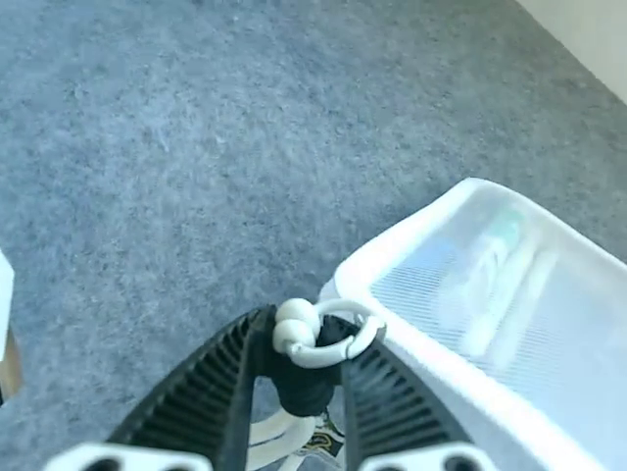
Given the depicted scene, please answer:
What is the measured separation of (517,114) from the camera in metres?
0.37

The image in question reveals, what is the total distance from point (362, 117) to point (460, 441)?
271 millimetres

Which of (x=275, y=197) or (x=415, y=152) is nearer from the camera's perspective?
(x=275, y=197)

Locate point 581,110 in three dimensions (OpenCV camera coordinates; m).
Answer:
(0.234, -0.115, 0.406)

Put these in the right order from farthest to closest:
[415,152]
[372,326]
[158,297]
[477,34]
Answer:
[477,34], [415,152], [158,297], [372,326]

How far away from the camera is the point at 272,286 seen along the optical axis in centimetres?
22.9

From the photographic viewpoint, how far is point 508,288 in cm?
26.9

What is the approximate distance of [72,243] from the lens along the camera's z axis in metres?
0.21

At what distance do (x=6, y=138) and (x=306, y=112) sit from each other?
0.18 meters

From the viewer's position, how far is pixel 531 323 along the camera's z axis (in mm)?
259

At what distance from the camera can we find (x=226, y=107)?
0.29 m

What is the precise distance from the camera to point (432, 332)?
238 mm

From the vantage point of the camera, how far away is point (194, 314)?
0.21 m

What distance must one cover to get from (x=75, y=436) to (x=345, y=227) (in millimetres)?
164

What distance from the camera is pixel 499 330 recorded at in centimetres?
25.0

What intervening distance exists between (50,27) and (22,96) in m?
0.07

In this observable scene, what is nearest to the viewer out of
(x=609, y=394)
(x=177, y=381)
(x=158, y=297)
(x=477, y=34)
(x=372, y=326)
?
(x=177, y=381)

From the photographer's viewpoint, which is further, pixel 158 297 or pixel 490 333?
pixel 490 333

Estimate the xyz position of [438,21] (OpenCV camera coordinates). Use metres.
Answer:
(0.108, -0.205, 0.425)

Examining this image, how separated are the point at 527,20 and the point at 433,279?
1.220 feet

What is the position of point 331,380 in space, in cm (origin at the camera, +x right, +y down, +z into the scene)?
(0.2, 3.8, 11.8)

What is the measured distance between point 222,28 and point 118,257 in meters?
0.21

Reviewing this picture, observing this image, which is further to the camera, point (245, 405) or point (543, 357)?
point (543, 357)
